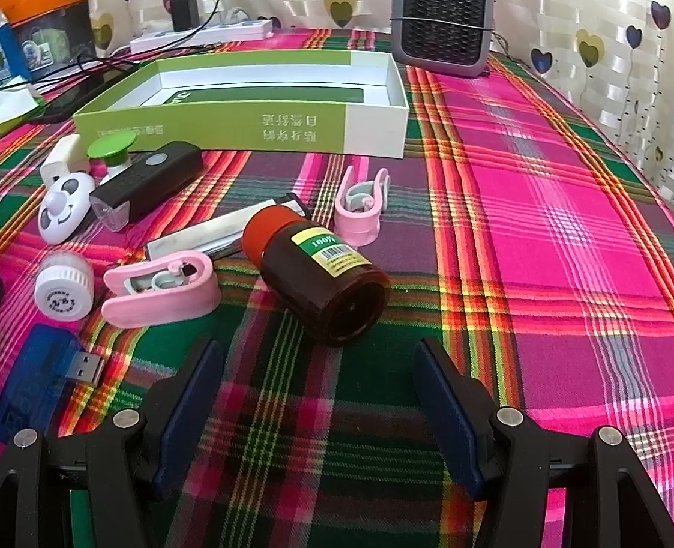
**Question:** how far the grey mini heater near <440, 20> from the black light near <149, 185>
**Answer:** ~0.352 m

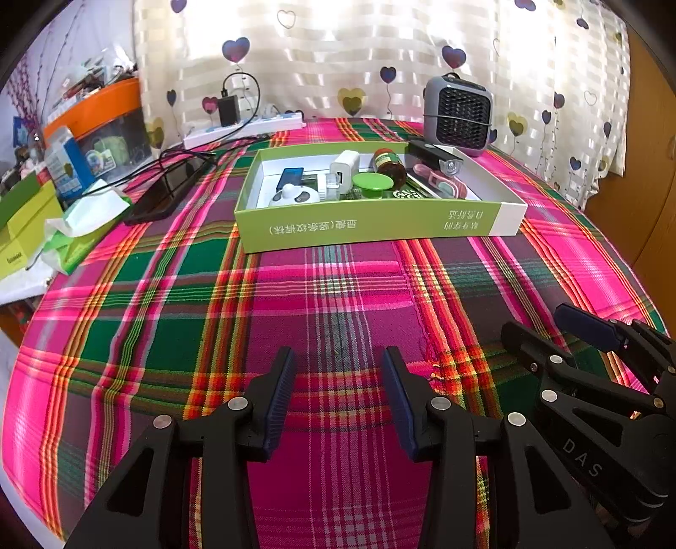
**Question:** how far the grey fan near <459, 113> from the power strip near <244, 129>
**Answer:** ~0.394 m

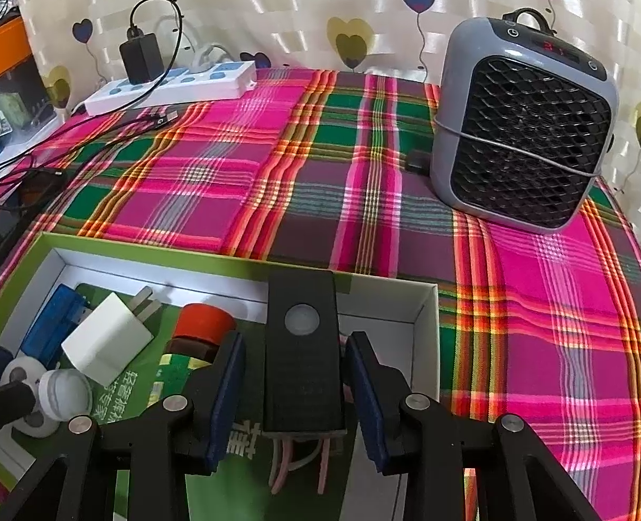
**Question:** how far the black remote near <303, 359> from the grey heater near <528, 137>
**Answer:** ~0.165 m

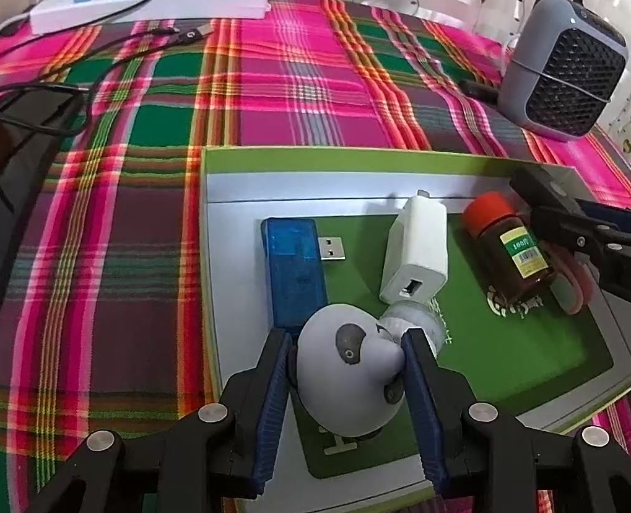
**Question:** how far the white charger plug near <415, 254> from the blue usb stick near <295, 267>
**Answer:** ~0.047 m

